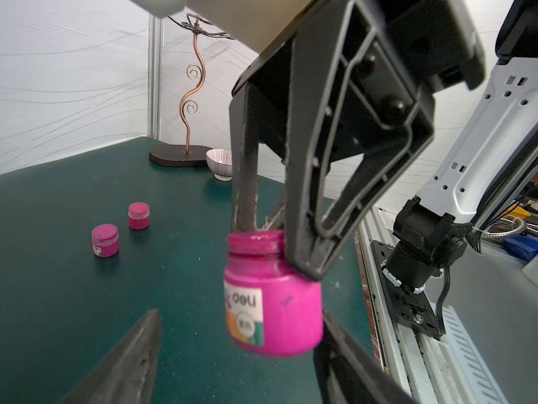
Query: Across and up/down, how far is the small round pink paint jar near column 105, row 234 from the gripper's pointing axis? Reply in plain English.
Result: In gripper coordinates, pointing the fingers straight at the small round pink paint jar near column 105, row 234 calls for a shift of 19.0 cm to the left and 10.4 cm down.
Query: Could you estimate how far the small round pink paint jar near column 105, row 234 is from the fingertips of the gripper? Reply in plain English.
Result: The straight-line distance between the gripper tips and the small round pink paint jar near column 105, row 234 is 29.6 cm.
